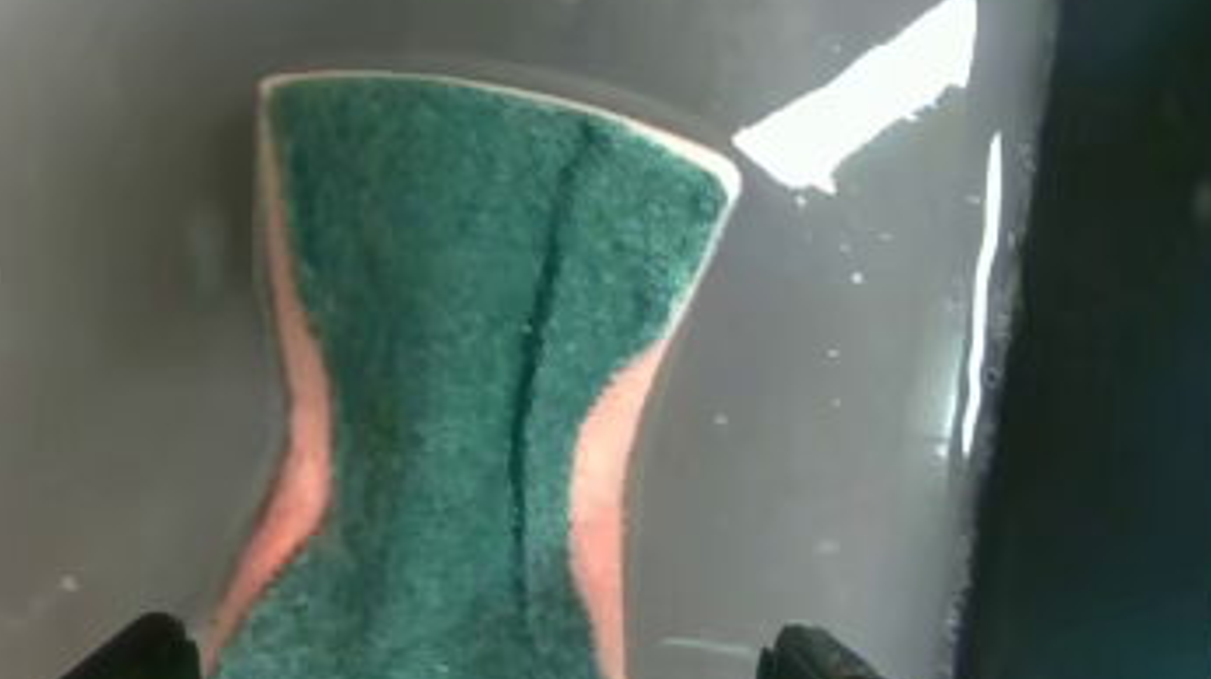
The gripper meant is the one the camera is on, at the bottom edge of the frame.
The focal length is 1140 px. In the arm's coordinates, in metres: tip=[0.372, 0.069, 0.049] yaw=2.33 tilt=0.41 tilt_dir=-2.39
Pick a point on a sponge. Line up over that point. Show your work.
Sponge: pixel (460, 446)
Spot straight below the gripper: (469, 624)
Error right in the image ≈ -0.001 m
Error up in the image ≈ 0.016 m
Image right, in the arm's axes = (cos(yaw), sin(yaw)) = (cos(2.33), sin(2.33)) = (-0.688, 0.725)
Image up, in the arm's axes = (-sin(yaw), cos(yaw)) = (-0.725, -0.688)
Move = error right · image right + error up · image up = -0.001 · (-0.688, 0.725) + 0.016 · (-0.725, -0.688) = (-0.011, -0.012) m
Goal = tip + move = (0.372, 0.069) + (-0.011, -0.012) = (0.361, 0.057) m
Length of the move = √((-0.011)² + (-0.012)²) = 0.016 m
Lined up before the move (within 0.02 m)? 0.016 < 0.02, so yes
